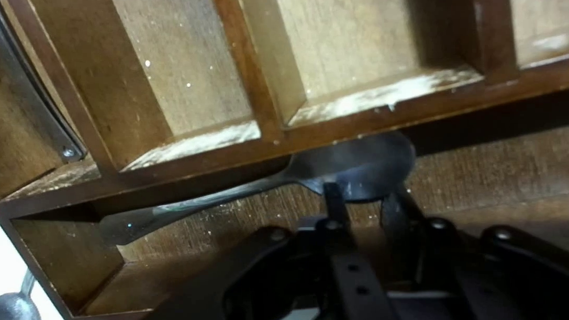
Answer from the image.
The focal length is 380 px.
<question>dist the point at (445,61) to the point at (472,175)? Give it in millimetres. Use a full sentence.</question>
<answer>distance from the point at (445,61) to the point at (472,175) is roughly 53 mm</answer>
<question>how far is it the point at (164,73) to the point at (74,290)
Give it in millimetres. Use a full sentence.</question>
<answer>The estimated distance from the point at (74,290) to the point at (164,73) is 120 mm.</answer>
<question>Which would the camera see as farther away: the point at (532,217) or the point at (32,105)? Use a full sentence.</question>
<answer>Of the point at (532,217) and the point at (32,105), the one sitting further away is the point at (32,105).</answer>
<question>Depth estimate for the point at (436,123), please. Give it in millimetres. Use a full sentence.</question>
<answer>The point at (436,123) is at a depth of 158 mm.</answer>
